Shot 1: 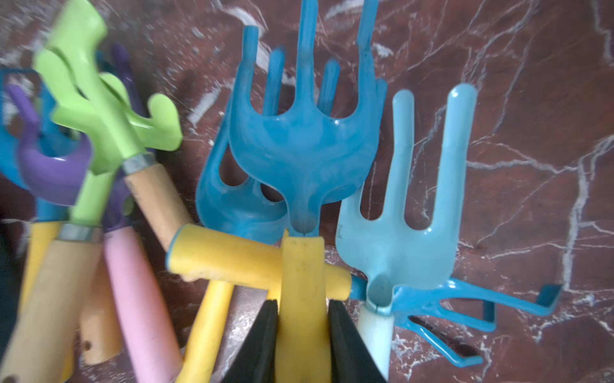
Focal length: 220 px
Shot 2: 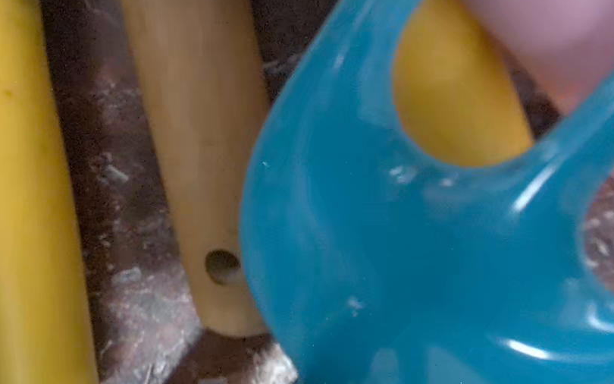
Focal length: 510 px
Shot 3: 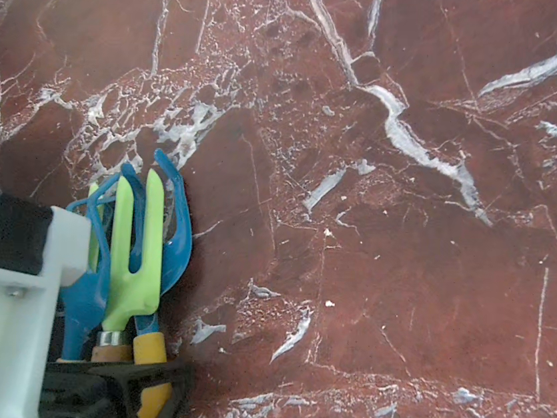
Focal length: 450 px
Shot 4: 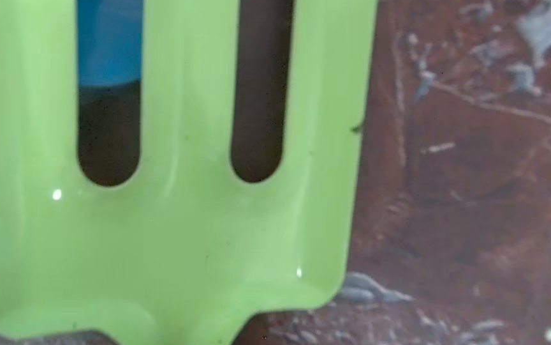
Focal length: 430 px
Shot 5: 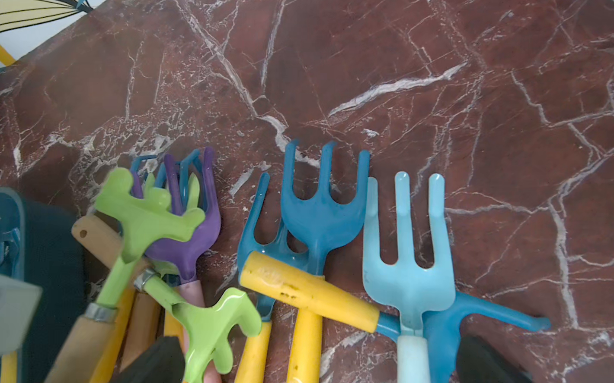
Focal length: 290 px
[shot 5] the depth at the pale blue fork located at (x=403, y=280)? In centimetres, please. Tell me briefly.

Close to 20.2 cm.

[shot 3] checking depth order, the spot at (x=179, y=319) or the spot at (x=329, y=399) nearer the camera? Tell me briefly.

Closer: the spot at (x=329, y=399)

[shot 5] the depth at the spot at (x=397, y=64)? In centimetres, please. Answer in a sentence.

It's about 27.6 cm away.

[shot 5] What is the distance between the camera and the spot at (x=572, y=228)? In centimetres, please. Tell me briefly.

Approximately 20.8 cm.

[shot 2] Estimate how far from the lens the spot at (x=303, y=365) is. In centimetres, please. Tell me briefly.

Around 8.6 cm.

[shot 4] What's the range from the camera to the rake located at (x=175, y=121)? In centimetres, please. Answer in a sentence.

I'd say 7.1 cm.

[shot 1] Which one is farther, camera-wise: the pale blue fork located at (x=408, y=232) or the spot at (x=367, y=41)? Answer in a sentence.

The spot at (x=367, y=41) is the more distant one.

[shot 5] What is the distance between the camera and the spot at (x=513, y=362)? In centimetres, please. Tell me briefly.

20.2 cm or so.

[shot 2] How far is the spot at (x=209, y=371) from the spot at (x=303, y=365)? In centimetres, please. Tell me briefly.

approx 4.9 cm

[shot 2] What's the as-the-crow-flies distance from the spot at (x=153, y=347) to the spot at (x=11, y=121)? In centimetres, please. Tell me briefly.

Just about 6.3 cm.

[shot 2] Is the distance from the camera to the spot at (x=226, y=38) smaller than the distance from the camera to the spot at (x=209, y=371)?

yes

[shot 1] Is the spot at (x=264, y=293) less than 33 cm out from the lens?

yes

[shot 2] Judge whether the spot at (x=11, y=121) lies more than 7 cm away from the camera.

yes

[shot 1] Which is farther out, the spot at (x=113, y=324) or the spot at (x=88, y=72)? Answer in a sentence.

I'd go with the spot at (x=113, y=324).

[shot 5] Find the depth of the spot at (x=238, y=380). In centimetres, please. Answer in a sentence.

The camera is 23.3 cm from the spot at (x=238, y=380).

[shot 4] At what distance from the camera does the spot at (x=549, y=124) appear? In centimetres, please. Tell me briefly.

Close to 10.2 cm.

